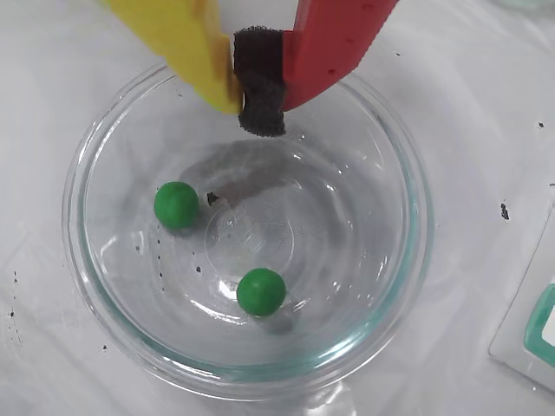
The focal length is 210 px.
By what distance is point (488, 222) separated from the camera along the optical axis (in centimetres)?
16.2

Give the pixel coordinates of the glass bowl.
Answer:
[394, 287]
